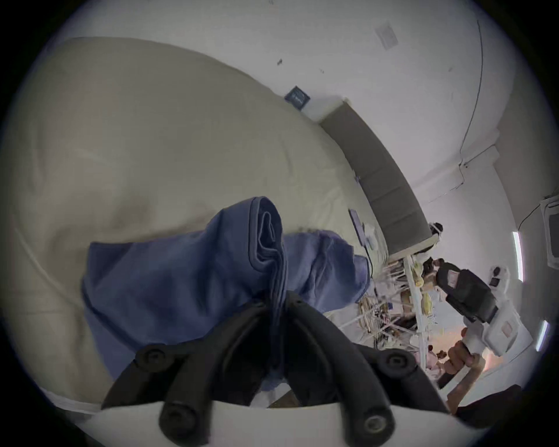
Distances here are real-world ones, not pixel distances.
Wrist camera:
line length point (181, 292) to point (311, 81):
133 cm
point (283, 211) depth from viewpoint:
33 cm
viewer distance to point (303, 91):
93 cm
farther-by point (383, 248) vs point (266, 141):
37 cm
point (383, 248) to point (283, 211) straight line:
73 cm
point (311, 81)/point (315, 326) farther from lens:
Point (311, 81)
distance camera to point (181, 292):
13 cm
